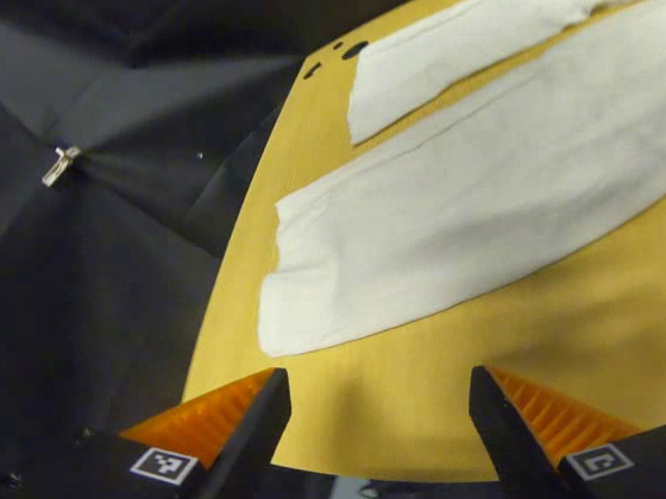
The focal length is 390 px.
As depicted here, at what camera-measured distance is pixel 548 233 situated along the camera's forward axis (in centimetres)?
18.2

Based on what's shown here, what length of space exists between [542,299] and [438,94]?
0.821 feet

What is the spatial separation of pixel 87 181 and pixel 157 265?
0.246 meters

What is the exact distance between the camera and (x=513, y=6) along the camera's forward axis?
32.5cm

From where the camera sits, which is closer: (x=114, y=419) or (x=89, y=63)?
(x=89, y=63)

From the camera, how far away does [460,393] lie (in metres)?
0.172

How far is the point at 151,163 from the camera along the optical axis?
0.702 m

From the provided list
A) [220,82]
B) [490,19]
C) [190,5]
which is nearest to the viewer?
[490,19]

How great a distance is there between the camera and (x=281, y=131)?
506 mm

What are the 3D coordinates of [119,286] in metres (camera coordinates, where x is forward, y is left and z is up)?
(0.703, 0.444, -0.101)

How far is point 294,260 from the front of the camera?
0.312 m

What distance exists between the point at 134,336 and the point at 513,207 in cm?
78.8

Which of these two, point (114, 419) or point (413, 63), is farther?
point (114, 419)

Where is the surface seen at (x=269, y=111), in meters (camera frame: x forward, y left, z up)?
(0.756, 0.143, 0.330)

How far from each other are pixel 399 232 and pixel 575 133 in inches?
5.58

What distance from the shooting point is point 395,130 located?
331mm

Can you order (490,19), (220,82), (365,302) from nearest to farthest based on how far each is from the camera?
(365,302) → (490,19) → (220,82)

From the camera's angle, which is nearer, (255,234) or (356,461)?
(356,461)

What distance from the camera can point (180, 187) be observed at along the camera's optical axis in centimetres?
74.5

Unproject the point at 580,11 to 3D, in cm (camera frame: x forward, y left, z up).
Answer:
(25.0, -24.7, 26.8)

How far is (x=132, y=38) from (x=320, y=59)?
1.256ft

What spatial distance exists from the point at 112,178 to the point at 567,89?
0.771 m

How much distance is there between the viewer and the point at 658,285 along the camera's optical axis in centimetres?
12.9
